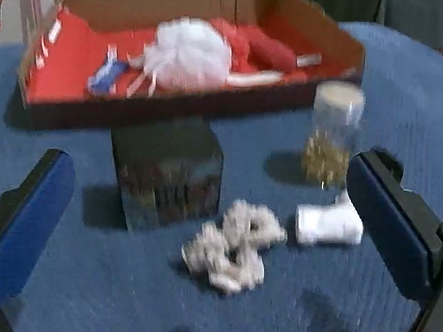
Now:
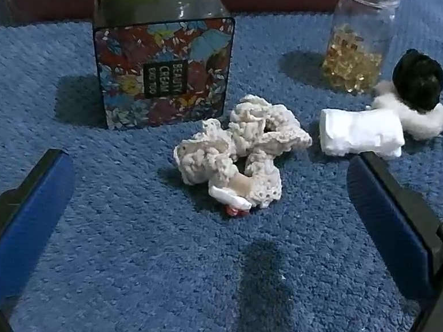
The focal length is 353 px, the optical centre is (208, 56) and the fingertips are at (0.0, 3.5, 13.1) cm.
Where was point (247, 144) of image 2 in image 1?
[236, 241]
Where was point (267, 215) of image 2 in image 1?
[253, 293]
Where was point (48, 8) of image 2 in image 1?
[65, 120]
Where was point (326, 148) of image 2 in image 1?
[299, 241]
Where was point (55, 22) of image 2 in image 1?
[71, 130]
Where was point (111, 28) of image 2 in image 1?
[127, 164]
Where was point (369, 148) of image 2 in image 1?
[333, 238]
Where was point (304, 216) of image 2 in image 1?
[281, 292]
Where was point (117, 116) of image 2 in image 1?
[135, 222]
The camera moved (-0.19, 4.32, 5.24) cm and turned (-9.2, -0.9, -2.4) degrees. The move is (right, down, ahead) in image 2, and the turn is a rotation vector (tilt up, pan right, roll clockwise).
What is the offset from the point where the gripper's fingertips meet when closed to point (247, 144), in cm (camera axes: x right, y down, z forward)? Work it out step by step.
Same point in image 1: (236, 241)
Lens distortion: too large to triangulate
Estimated depth ≈ 17.0 cm
Right of the camera ≈ 1.9 cm
Down from the camera ≈ 4.4 cm
Offset = (right, down, depth) - fingertips = (1.9, 4.4, 17.0) - (0.0, 3.5, 13.1) = (1.9, 0.9, 3.9) cm
Would closing now pinch that exact spot? no
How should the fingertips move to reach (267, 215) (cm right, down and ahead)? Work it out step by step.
Same point in image 1: (253, 293)
Lens distortion: too large to triangulate
Estimated depth ≈ 14.8 cm
Right of the camera ≈ 2.7 cm
Down from the camera ≈ 7.3 cm
Offset = (right, down, depth) - fingertips = (2.7, 7.3, 14.8) - (0.0, 3.5, 13.1) = (2.7, 3.8, 1.7) cm
Would closing now pinch that exact spot? no
